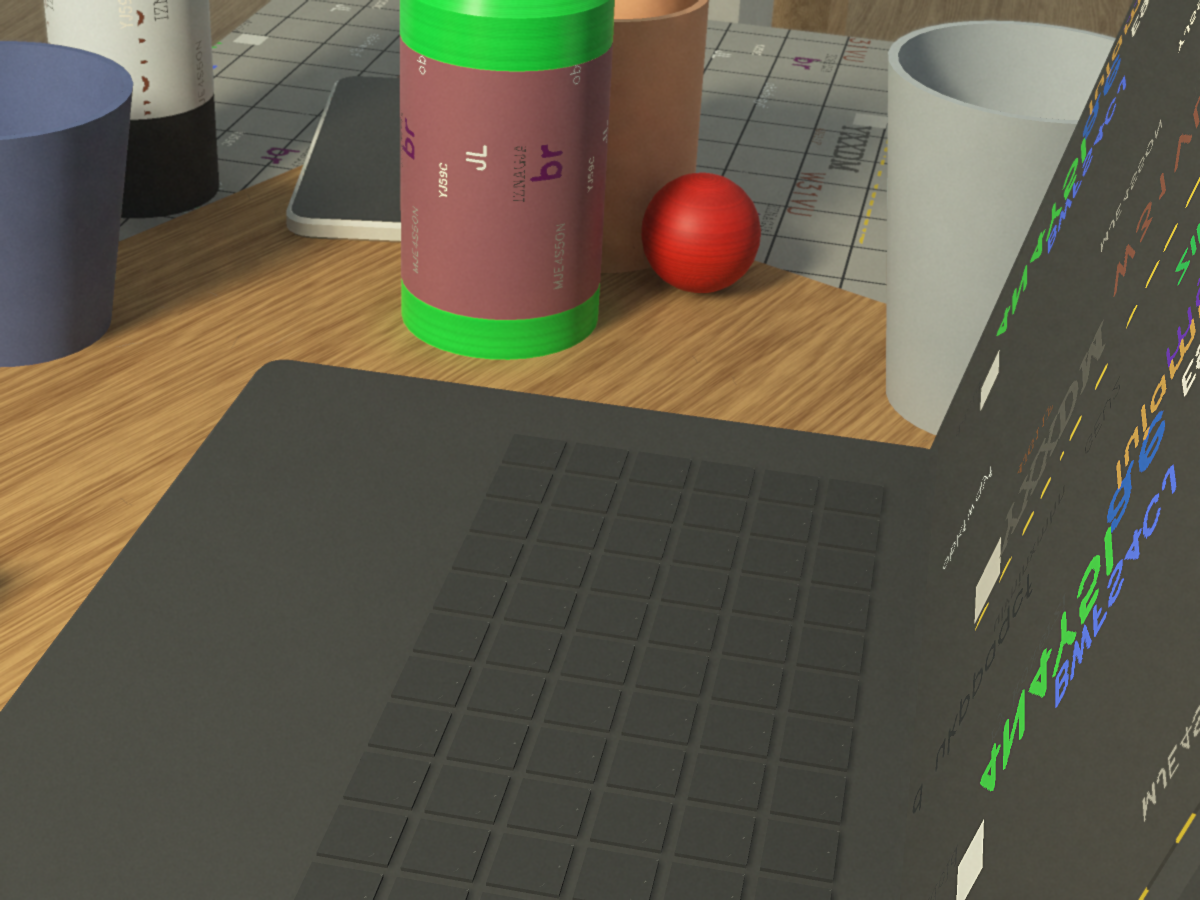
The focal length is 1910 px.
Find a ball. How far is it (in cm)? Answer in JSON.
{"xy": [701, 232], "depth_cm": 66.4}
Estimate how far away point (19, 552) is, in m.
0.530
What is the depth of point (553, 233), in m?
0.622
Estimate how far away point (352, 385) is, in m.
0.596
